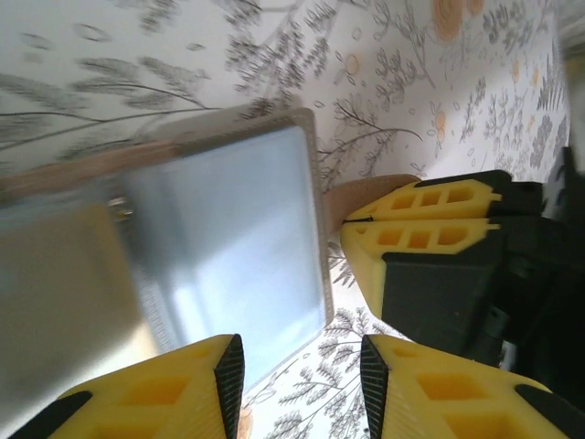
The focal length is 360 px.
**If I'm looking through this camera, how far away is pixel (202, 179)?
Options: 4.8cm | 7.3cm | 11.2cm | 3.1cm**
11.2cm

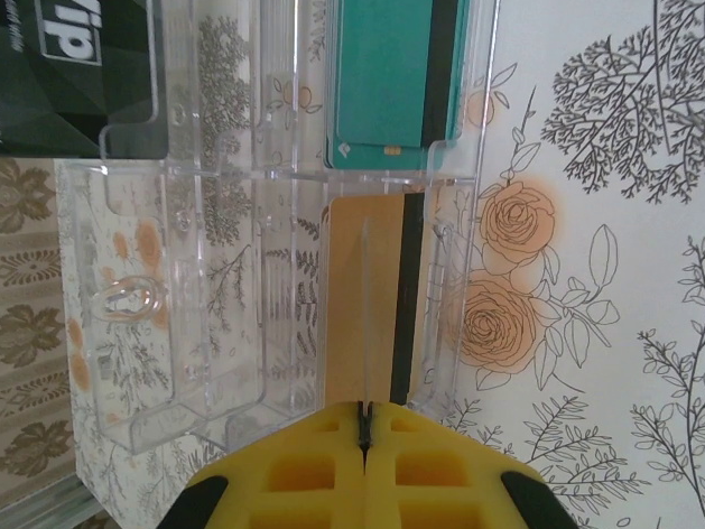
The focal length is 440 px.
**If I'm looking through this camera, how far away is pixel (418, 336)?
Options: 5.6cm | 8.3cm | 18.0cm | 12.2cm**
18.0cm

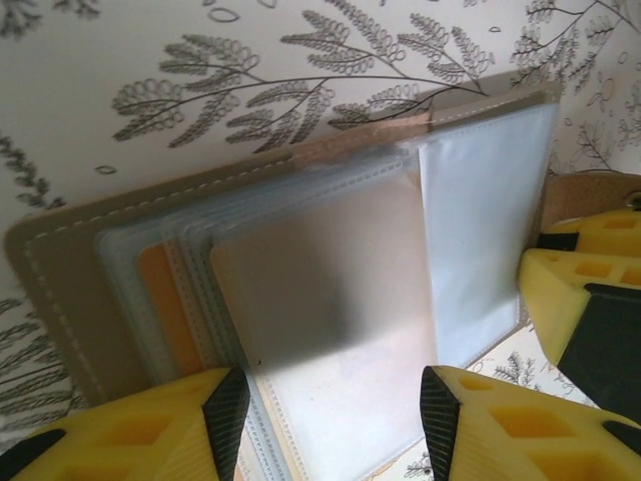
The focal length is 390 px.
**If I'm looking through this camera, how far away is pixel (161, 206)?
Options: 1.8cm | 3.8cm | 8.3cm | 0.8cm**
8.3cm

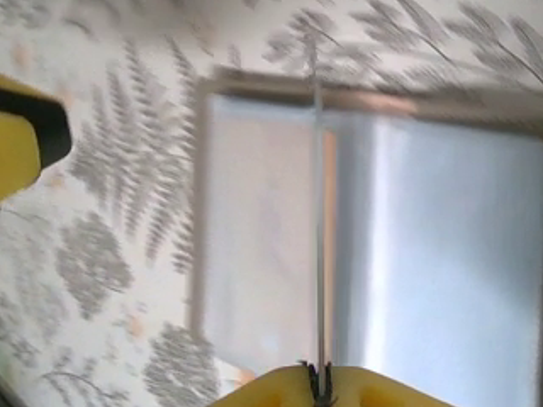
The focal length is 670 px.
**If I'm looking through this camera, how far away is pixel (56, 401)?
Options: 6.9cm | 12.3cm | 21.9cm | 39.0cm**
39.0cm

